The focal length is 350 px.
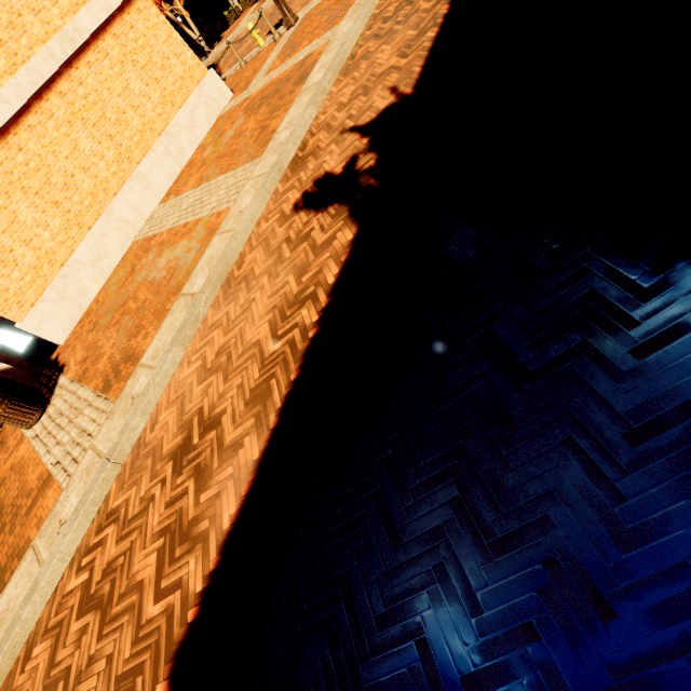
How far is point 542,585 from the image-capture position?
5.34 ft

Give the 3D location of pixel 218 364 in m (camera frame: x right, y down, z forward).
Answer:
(-1.53, 0.23, 4.18)

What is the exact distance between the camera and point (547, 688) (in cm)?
147

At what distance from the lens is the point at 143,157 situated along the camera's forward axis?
961 centimetres

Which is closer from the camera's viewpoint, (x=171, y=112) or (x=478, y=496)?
(x=478, y=496)

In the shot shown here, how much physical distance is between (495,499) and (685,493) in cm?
79

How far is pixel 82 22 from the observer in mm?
8344

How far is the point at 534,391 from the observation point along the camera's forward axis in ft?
6.72

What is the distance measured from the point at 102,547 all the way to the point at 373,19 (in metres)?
10.1

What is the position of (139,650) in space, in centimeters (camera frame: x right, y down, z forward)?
(-166, 247, 279)

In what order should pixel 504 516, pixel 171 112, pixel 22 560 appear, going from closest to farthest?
pixel 504 516 → pixel 22 560 → pixel 171 112

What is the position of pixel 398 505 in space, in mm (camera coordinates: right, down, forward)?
(337, 1010, 2176)

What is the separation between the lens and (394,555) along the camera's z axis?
2.05 m

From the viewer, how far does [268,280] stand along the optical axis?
4473 millimetres

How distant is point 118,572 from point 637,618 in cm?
412

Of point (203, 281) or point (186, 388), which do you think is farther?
point (203, 281)

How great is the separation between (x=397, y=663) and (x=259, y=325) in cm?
323

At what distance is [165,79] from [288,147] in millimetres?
7129

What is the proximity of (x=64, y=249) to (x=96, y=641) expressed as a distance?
8.65 metres

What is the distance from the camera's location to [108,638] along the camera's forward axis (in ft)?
10.00

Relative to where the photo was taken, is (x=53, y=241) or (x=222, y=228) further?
(x=53, y=241)

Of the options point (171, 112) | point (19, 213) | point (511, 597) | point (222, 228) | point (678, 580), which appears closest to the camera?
point (678, 580)

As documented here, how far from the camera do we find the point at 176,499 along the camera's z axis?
343 centimetres
